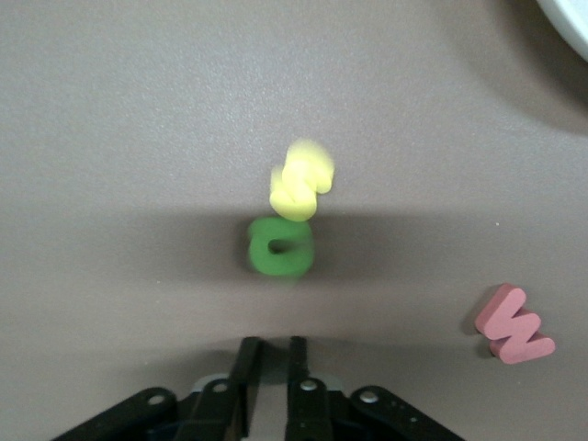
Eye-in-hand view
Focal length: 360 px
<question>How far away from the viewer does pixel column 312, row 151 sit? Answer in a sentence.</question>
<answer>Pixel column 312, row 151 has a depth from the camera of 14.6 centimetres.</answer>
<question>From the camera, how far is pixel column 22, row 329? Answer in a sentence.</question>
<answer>Measured from the camera, pixel column 22, row 329 is 15.0 centimetres away.</answer>
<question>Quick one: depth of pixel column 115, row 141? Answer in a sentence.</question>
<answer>The distance from the camera to pixel column 115, row 141 is 14.2 centimetres.</answer>
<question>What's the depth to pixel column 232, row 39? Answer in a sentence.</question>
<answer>Pixel column 232, row 39 sits 13.9 centimetres from the camera.</answer>
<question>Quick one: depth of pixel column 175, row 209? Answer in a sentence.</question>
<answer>As far as I can tell, pixel column 175, row 209 is 14.7 centimetres from the camera.</answer>
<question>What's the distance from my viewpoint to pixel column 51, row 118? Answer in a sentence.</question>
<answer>In this image, the depth of pixel column 51, row 118 is roughly 13.9 centimetres.</answer>
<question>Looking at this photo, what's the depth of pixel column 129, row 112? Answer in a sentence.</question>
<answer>In this image, the depth of pixel column 129, row 112 is roughly 14.1 centimetres.</answer>
